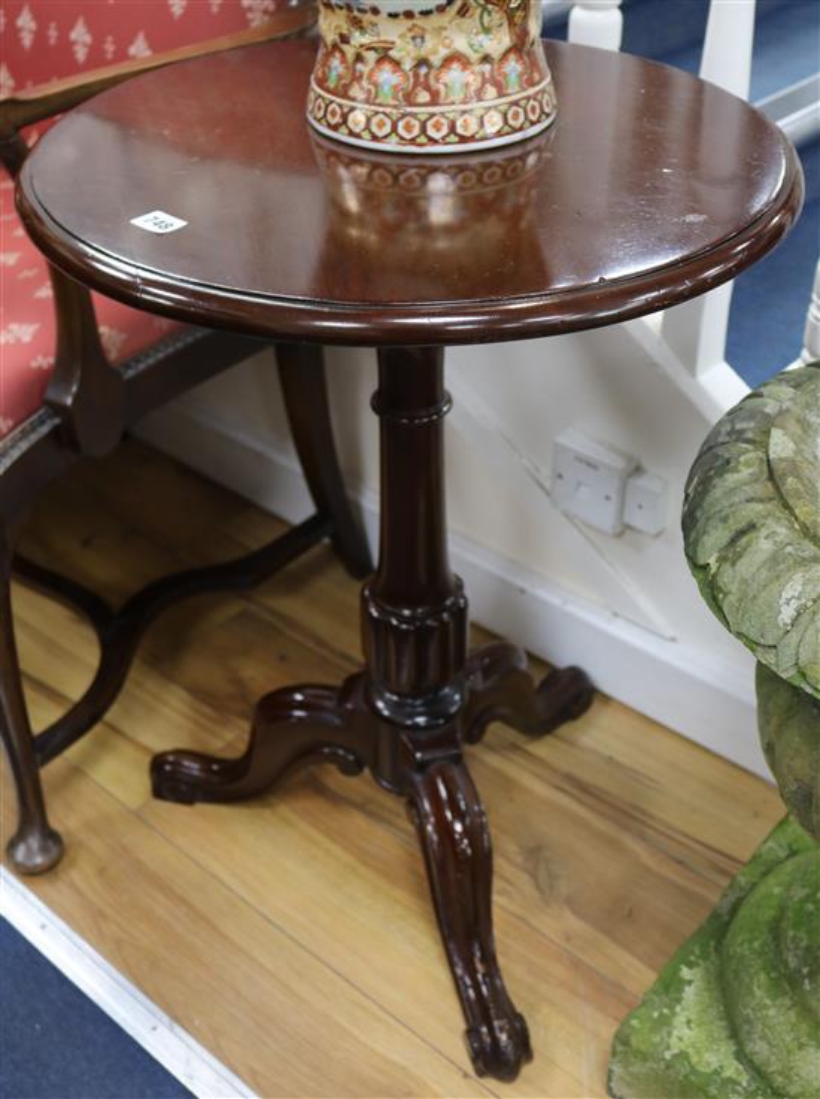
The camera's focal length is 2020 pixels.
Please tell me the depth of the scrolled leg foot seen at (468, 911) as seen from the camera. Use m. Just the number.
1.82

